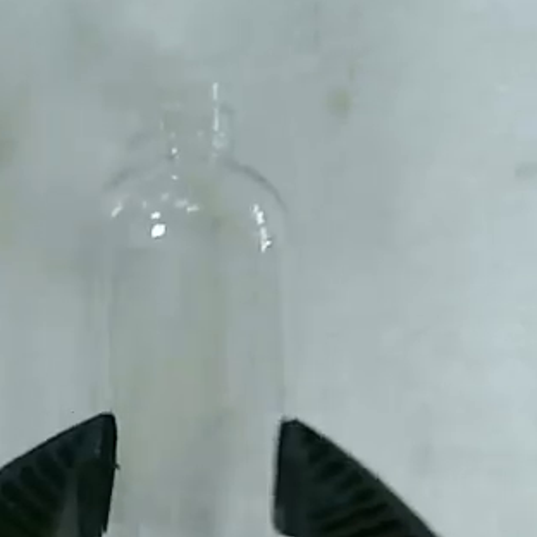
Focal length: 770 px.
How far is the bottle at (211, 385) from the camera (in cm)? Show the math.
Actual span ≈ 3.6 cm
Edge pixels: (102, 387), (283, 385)
Apparent span = √((283 - 102)² + (387 - 385)²) = 181 px
Distance from the camera = focal length × actual span / apparent span = 770 × 3.6 / 181 = 15.3 cm
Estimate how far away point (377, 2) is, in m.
0.146
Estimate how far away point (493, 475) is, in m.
0.165
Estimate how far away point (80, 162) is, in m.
0.147
